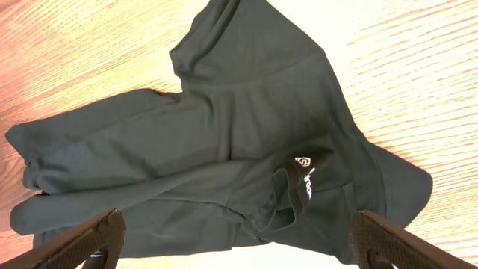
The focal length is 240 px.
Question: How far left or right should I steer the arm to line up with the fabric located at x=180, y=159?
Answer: About 8.9 cm to the left.

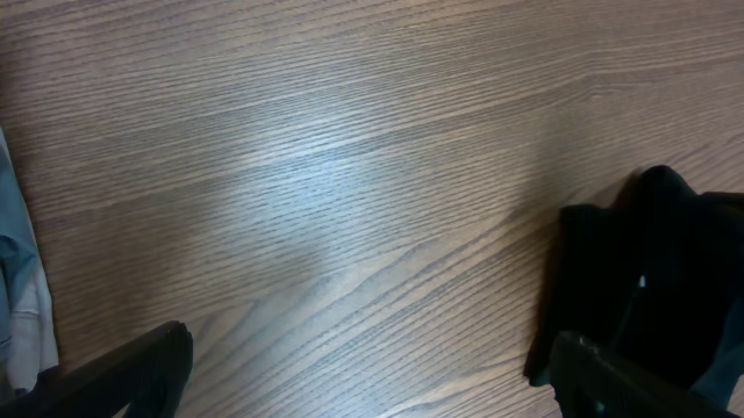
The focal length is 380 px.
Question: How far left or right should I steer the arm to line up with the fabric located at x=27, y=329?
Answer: About 18.4 cm to the left.

